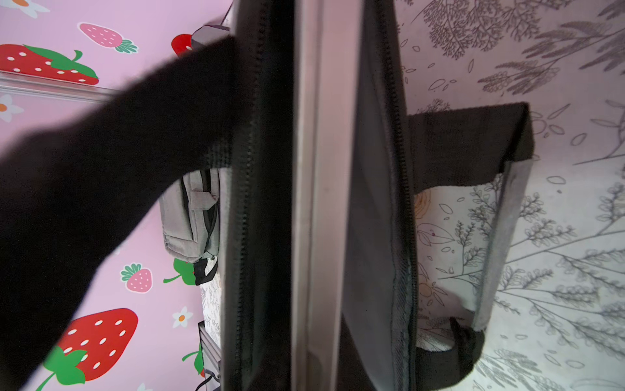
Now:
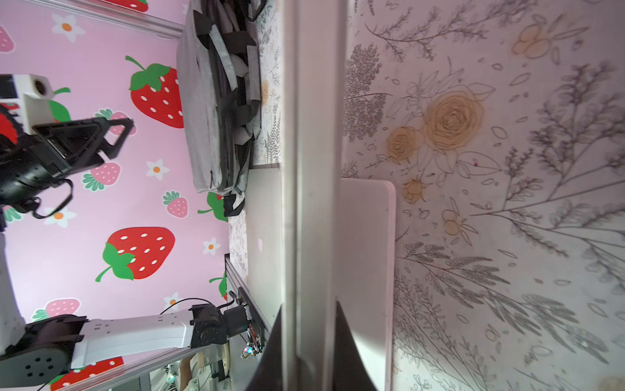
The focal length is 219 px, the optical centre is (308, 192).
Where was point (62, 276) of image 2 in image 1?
out of view
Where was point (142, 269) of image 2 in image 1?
[96, 366]
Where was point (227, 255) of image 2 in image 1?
[201, 324]
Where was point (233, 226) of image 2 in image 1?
[206, 290]
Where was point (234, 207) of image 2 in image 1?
[207, 273]
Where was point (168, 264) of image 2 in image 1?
[129, 352]
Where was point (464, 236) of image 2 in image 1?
[436, 298]
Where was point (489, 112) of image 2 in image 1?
[434, 191]
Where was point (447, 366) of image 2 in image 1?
out of view
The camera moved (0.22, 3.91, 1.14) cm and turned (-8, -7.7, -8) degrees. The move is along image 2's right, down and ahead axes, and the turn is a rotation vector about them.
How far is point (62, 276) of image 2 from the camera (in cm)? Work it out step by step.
In image 1: out of view, so can't triangulate
Estimated depth ≈ 62.5 cm
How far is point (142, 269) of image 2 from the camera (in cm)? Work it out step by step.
In image 1: (96, 366)
Lens distortion: small, but non-square pixels can throw off triangulation
Estimated depth ≈ 72.7 cm
